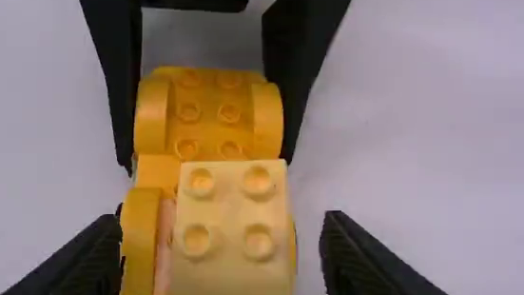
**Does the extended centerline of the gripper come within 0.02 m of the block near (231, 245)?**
yes

